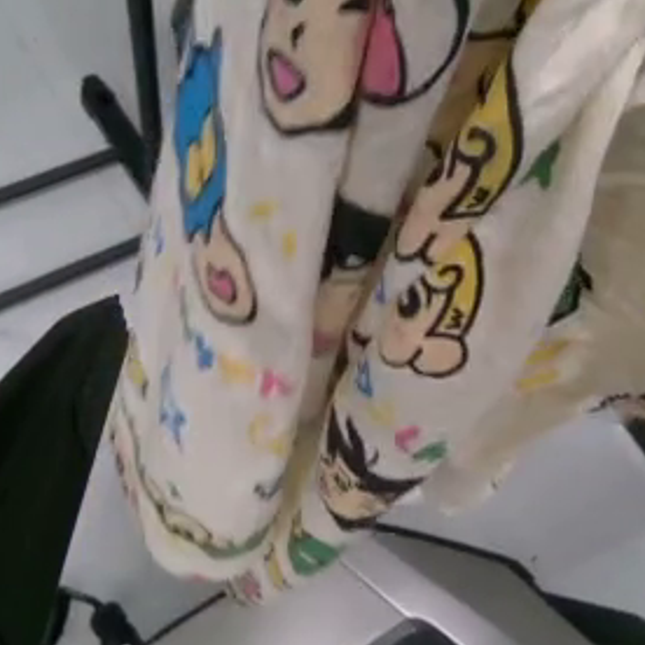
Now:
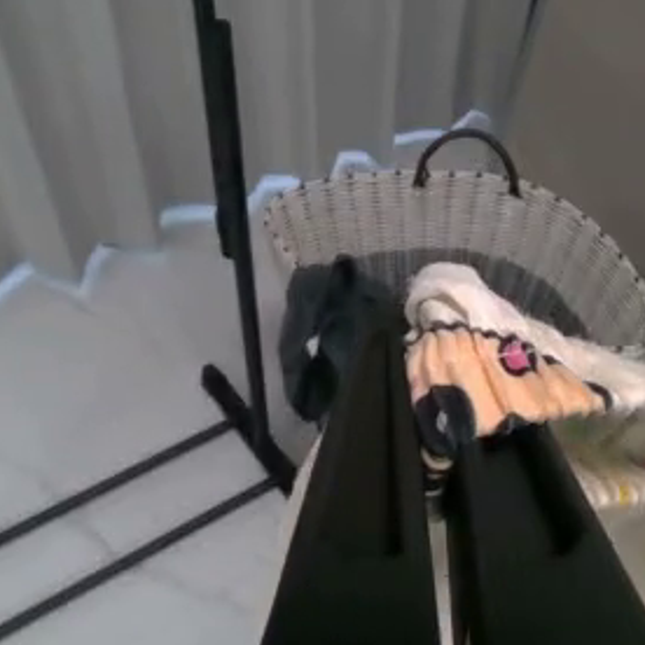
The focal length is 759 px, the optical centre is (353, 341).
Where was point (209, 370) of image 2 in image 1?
[91, 83]
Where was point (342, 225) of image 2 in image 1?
out of view
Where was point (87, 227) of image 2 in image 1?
out of view
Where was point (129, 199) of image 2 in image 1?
out of view
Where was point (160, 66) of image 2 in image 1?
out of view
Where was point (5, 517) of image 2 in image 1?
out of view
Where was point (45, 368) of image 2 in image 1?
out of view
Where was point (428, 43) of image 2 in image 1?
out of view
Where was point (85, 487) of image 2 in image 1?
out of view
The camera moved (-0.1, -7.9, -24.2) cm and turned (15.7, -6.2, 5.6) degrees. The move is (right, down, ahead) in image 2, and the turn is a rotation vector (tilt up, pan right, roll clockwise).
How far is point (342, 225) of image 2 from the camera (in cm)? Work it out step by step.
Match in image 1: out of view, so can't triangulate
Estimated depth ≈ 111.0 cm
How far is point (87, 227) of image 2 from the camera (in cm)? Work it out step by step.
Match in image 1: out of view, so can't triangulate
Estimated depth ≈ 150.6 cm
